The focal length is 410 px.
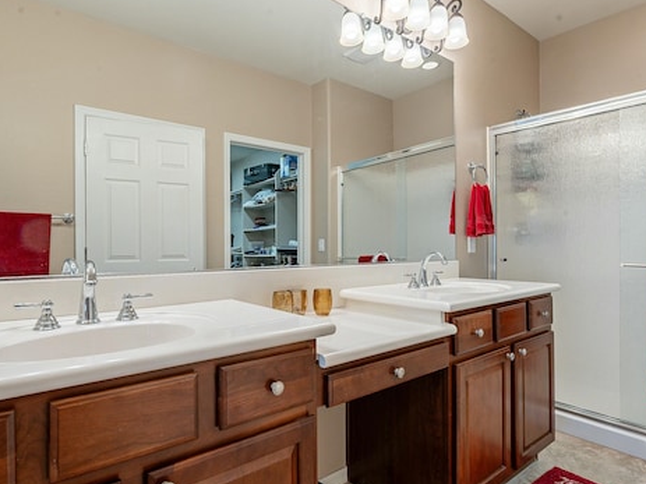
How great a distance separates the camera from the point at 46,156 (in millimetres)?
1099

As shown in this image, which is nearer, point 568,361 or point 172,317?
point 172,317

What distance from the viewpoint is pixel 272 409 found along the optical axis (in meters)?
0.88

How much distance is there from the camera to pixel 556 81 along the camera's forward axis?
9.96ft

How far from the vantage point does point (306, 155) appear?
5.57ft

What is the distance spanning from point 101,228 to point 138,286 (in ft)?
0.68

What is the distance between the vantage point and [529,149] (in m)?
2.53

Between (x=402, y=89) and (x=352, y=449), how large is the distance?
1749 millimetres

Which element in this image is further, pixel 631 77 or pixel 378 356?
pixel 631 77

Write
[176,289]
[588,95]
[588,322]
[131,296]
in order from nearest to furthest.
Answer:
[131,296] → [176,289] → [588,322] → [588,95]

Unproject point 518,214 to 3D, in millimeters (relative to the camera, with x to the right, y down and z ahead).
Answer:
(1213, -175, 2586)

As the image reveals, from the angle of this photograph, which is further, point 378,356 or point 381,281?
point 381,281

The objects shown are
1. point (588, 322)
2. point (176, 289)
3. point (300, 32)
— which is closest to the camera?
point (176, 289)

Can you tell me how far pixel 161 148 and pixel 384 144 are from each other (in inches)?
44.2

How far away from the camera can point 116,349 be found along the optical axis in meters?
1.00

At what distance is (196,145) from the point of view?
1380mm

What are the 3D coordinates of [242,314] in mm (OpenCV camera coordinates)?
(-221, 197, 1095)

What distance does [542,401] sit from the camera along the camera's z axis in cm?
190

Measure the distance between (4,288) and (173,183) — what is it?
0.55 meters

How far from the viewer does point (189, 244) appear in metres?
1.35

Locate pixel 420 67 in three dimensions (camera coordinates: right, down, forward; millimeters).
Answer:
(514, -926, 2182)

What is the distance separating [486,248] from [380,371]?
1.69m

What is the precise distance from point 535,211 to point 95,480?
257 centimetres
